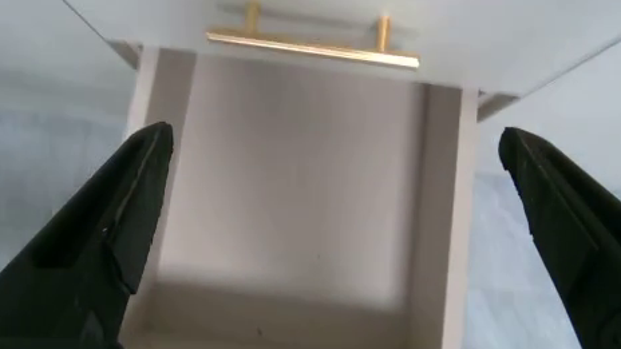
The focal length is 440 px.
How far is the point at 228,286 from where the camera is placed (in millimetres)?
564

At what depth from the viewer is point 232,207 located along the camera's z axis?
0.581 meters

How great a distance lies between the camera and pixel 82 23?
38.6 centimetres

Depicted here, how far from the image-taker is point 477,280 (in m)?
0.964

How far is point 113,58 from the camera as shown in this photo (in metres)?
0.473

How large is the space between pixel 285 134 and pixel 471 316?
0.634 m

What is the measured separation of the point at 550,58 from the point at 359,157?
280 millimetres

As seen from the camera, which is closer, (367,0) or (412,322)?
(367,0)

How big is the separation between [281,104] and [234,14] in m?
0.265

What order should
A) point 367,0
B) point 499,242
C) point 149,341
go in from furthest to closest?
1. point 499,242
2. point 149,341
3. point 367,0

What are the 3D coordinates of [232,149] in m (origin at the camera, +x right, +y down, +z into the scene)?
(-0.106, -0.035, 0.589)

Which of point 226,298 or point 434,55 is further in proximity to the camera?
point 226,298

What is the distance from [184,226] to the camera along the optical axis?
1.866 ft

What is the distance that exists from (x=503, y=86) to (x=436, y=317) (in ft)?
0.829

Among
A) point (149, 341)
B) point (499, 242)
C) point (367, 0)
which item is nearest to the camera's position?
point (367, 0)

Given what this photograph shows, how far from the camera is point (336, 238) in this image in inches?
23.01

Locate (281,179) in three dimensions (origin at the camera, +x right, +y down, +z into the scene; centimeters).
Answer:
(-3.9, 0.6, 59.0)

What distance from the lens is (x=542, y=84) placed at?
0.432 m

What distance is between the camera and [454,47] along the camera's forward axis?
1.202 ft

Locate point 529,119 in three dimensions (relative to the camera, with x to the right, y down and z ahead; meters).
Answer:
(0.272, -0.069, 0.541)

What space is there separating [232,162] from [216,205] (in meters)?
0.060

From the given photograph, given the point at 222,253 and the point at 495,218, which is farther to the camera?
the point at 495,218

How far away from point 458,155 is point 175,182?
0.349m
